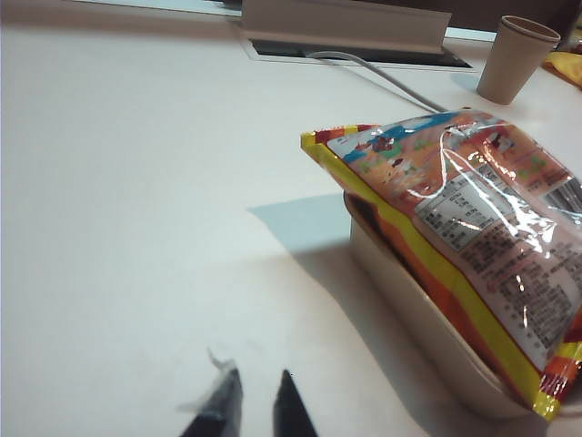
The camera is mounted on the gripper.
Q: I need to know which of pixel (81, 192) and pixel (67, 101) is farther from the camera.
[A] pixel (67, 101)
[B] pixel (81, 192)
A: A
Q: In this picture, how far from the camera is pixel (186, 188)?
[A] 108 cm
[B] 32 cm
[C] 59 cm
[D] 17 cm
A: B
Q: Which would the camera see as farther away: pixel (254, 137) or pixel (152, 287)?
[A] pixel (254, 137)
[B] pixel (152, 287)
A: A
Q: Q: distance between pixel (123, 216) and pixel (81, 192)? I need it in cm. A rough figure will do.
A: 4 cm
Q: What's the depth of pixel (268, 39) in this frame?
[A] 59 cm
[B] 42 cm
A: A
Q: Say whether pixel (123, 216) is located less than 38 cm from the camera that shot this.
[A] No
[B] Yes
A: B
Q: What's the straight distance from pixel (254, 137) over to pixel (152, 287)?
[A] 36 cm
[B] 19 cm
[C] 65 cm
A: B
